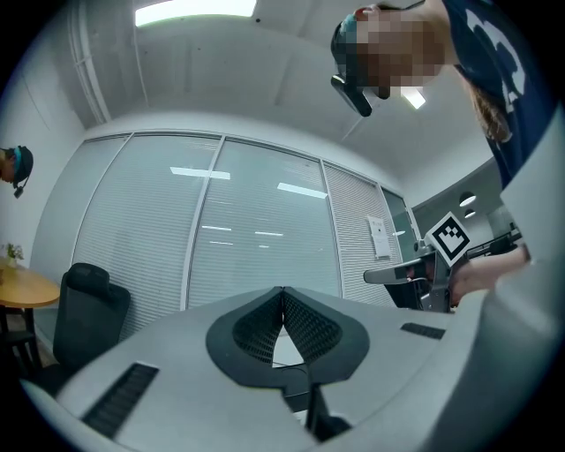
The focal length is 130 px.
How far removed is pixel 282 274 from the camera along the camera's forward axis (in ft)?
2.808

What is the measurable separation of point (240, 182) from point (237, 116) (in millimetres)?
1044

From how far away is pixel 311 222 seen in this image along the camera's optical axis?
3.545 feet

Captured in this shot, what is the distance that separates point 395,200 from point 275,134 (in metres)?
2.205

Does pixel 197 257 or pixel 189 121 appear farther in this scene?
pixel 189 121

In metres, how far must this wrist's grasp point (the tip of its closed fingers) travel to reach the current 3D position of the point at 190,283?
0.834

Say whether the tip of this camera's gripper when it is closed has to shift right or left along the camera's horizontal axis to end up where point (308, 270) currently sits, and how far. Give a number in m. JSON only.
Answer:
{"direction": "right", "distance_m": 0.183}

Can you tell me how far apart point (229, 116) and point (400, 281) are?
6.477ft

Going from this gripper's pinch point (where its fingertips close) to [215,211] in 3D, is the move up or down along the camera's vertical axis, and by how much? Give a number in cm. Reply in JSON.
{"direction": "up", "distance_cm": 14.3}

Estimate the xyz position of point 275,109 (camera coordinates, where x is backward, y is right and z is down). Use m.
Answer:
(-1.635, -0.091, -1.718)

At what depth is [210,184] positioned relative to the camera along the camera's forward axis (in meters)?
0.920

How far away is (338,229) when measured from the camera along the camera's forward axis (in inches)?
45.26

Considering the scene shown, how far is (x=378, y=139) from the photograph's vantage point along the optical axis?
213.1cm

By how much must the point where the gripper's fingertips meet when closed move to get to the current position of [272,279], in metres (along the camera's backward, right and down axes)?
(-0.714, -0.070, 0.304)

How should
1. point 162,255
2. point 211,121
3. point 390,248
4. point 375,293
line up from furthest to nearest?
point 390,248 → point 211,121 → point 375,293 → point 162,255

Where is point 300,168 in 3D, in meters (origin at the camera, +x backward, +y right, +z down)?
(-1.291, 0.189, -0.574)

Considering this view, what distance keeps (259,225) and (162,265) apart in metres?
0.689

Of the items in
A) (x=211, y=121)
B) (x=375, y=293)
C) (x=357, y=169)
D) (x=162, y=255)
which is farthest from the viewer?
(x=357, y=169)

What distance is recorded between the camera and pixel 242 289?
746mm

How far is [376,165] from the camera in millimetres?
2050

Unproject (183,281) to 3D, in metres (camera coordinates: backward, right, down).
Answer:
(-0.636, -0.573, 0.331)

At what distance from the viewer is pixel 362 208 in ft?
4.581

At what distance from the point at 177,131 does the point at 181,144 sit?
0.656ft

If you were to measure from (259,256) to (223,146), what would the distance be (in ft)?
3.444

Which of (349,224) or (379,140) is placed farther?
(379,140)

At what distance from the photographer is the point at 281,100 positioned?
166.8cm

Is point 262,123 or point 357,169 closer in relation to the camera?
point 262,123
